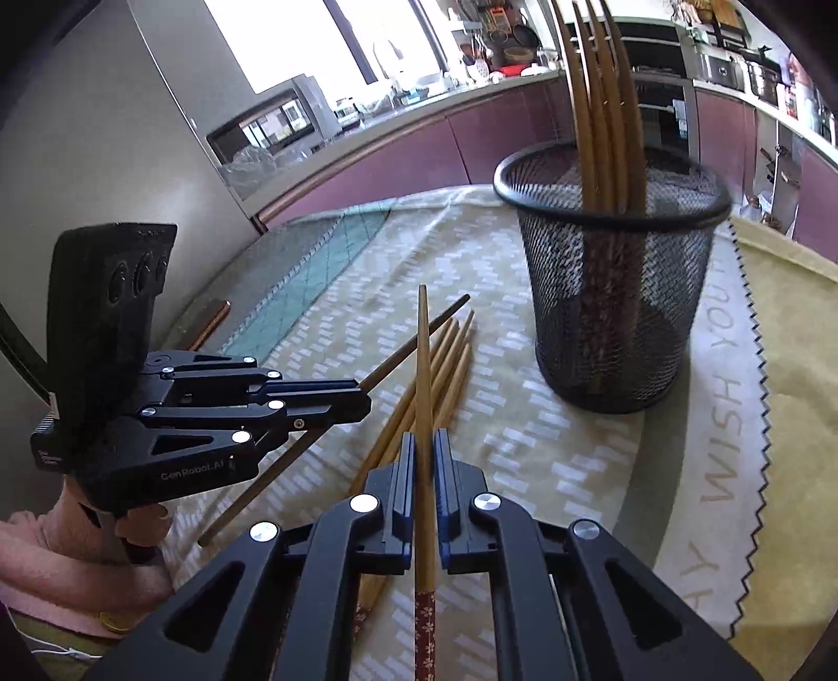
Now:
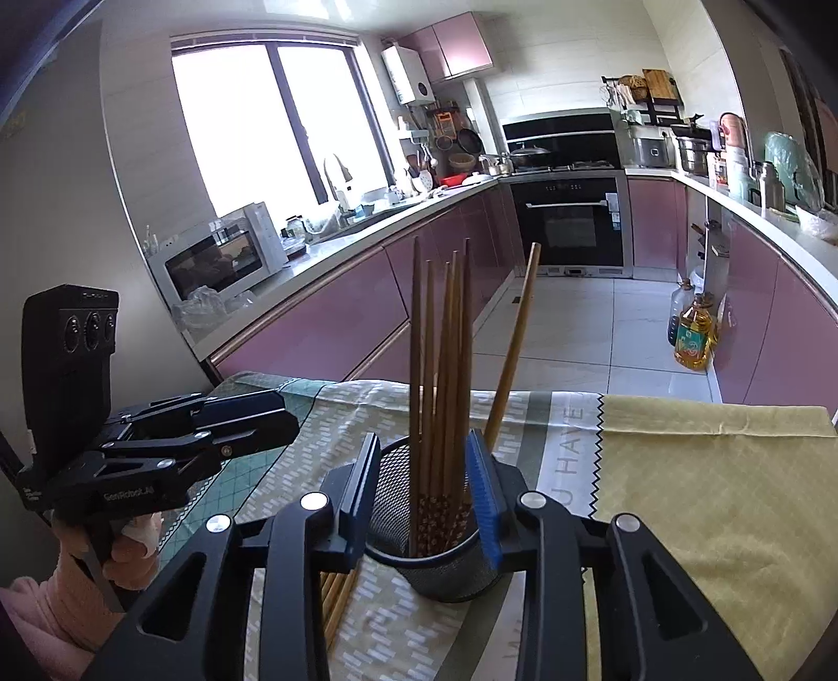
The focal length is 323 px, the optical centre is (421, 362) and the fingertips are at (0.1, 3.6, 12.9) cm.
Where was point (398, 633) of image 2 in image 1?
[540, 468]
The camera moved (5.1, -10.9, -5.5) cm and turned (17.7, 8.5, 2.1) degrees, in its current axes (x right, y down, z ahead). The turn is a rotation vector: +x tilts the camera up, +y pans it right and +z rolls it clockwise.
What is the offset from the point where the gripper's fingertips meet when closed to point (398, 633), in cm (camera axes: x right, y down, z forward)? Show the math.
Match in image 1: (540, 468)
Lens distortion: too large to triangulate
Estimated depth ≈ 16.7 cm
Right of the camera ≈ -1.6 cm
Down from the camera ≈ 19.0 cm
Offset = (right, down, depth) - fingertips = (-1.6, 19.0, 16.7) - (0.1, 3.6, 12.9) = (-1.7, 15.4, 3.8) cm
Is that point where the fingertips would close? no
